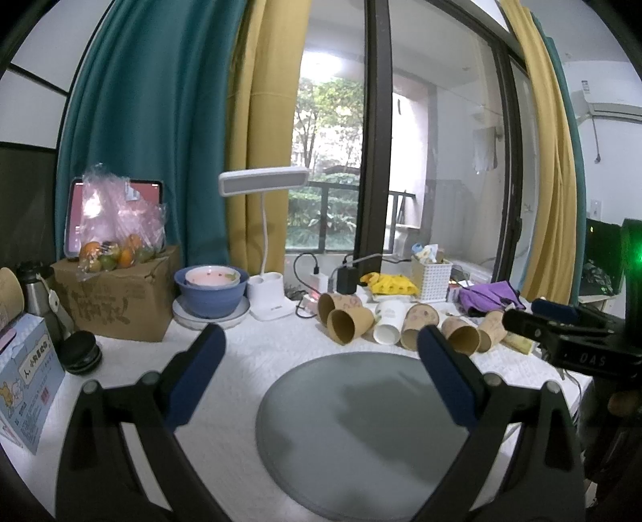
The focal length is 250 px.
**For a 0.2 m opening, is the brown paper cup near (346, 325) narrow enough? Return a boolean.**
true

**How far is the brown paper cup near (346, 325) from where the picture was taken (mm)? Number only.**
489

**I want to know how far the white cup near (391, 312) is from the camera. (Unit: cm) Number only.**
46.3

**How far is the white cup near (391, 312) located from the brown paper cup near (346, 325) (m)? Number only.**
0.095

